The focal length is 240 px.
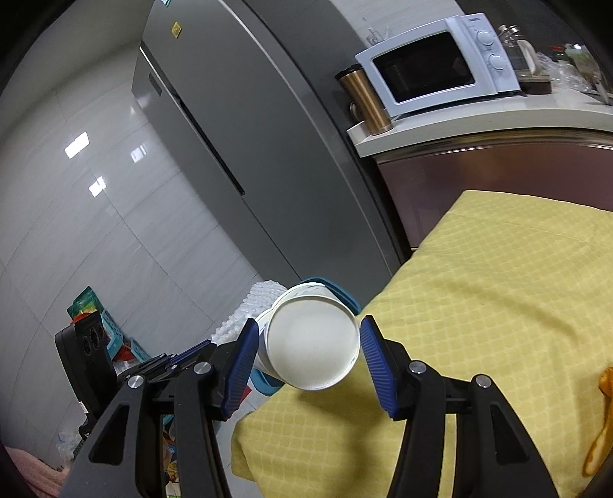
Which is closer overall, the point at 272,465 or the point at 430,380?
the point at 430,380

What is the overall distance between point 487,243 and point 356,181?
442 mm

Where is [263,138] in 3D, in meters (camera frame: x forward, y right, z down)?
(0.611, -0.131, -0.370)

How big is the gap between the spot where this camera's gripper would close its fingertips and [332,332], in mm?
14

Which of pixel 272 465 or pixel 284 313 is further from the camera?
pixel 272 465

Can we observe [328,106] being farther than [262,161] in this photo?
No

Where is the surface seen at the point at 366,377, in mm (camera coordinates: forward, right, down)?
(180, 50, 96)

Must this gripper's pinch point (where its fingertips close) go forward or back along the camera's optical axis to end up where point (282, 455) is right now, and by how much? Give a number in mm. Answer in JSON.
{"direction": "forward", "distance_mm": 25}

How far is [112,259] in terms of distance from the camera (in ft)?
2.982

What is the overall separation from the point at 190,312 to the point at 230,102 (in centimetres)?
109.4

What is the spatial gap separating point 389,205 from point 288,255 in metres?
0.508

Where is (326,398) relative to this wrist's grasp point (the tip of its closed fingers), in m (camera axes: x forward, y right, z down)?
(0.054, 0.016, 0.082)

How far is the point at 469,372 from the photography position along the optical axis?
13.2cm

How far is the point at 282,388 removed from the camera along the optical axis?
21.8 centimetres

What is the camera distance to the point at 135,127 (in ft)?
2.888

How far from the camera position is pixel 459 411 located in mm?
60

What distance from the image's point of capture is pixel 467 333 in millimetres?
156

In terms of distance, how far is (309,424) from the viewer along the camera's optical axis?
17.0 centimetres

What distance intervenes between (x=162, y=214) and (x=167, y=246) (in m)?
0.180

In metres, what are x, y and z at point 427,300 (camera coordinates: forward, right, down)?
(0.206, 0.116, 0.034)

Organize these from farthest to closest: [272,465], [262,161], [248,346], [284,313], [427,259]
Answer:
1. [262,161]
2. [427,259]
3. [272,465]
4. [284,313]
5. [248,346]

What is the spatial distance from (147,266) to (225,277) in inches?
18.61

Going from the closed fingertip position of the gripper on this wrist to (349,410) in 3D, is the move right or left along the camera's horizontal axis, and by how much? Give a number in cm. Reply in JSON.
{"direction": "right", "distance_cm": 3.3}

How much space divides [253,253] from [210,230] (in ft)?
0.959

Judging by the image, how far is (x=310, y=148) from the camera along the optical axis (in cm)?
55.0

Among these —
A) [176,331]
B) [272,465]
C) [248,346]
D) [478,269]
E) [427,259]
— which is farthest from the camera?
[176,331]

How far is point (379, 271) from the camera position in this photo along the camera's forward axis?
745 millimetres
